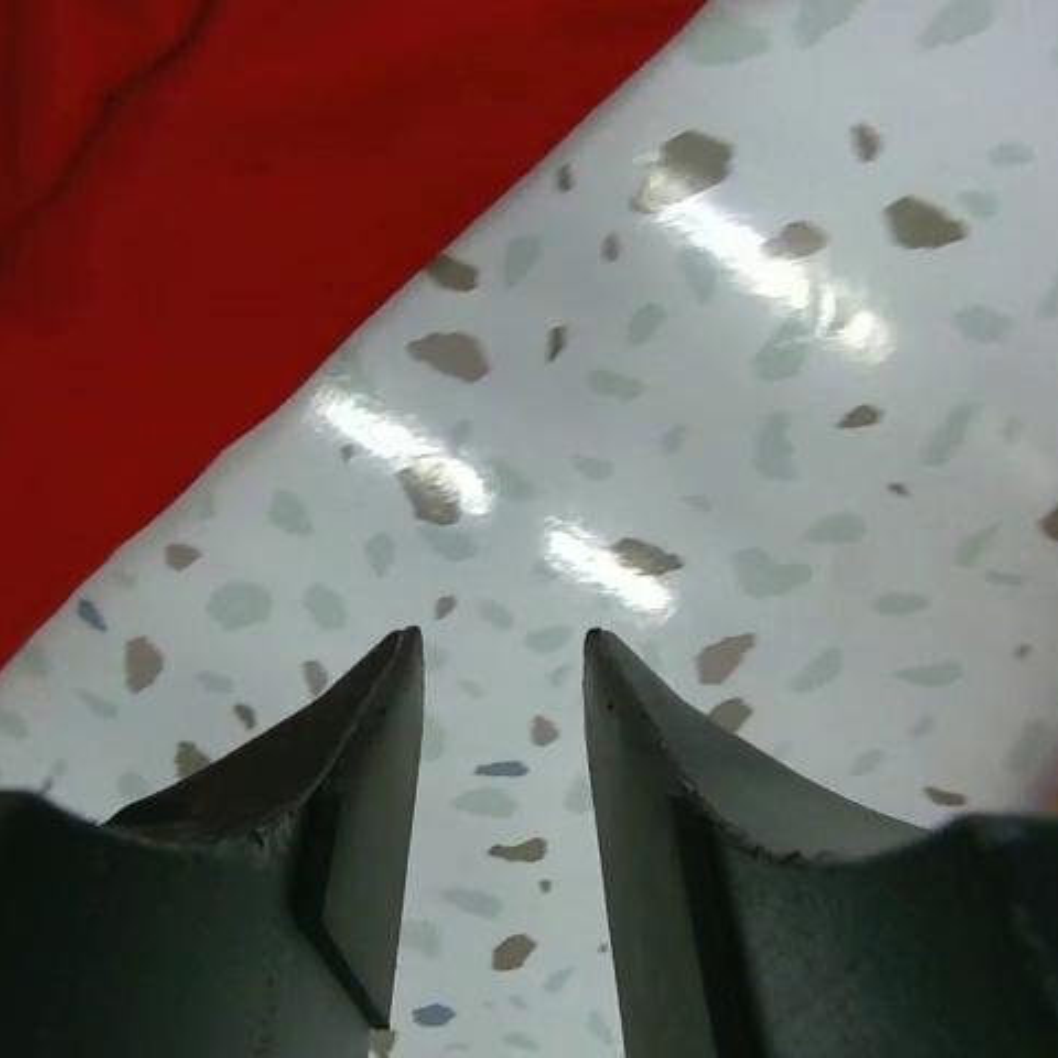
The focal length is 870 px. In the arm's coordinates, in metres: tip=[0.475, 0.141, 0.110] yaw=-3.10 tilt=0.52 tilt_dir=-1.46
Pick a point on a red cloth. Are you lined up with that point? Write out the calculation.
Red cloth: at (91, 225)
Where the gripper would land: (517, 487)
Offset right in the picture ≈ -0.108 m
Offset up in the picture ≈ 0.069 m
Picture right, in the arm's axes = (cos(yaw), sin(yaw)) = (cos(-3.10), sin(-3.10)) = (-0.999, -0.042)
Picture up, in the arm's axes = (-sin(yaw), cos(yaw)) = (0.042, -0.999)
Move = offset right × picture right + offset up × picture up = -0.108 × (-0.999, -0.042) + 0.069 × (0.042, -0.999) = (0.111, -0.064) m
Target = tip + move = (0.475, 0.141) + (0.111, -0.064) = (0.586, 0.077) m
Distance to move = √(0.111² + (-0.064)²) = 0.128 m
Lined up (within 0.02 m)? 0.128 ≥ 0.02, so no
